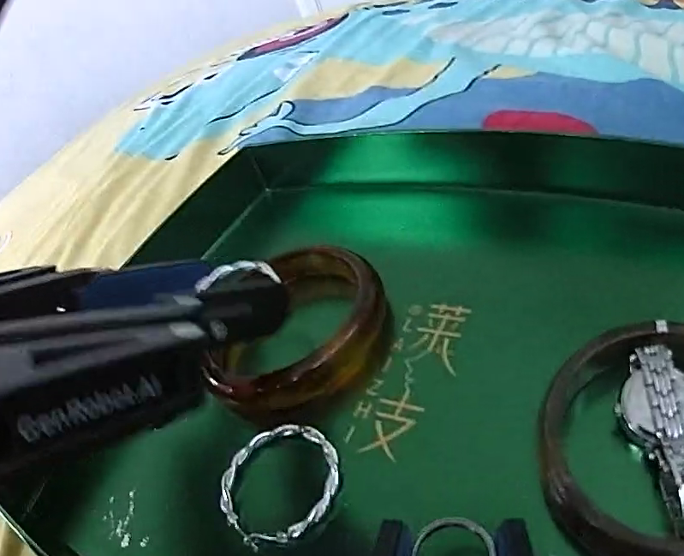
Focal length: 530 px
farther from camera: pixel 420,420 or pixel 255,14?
pixel 255,14
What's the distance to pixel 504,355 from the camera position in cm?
16.0
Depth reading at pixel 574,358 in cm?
13.5
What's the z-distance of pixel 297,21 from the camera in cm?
102.7
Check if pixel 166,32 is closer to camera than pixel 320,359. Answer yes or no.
No
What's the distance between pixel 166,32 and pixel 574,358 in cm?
217.3
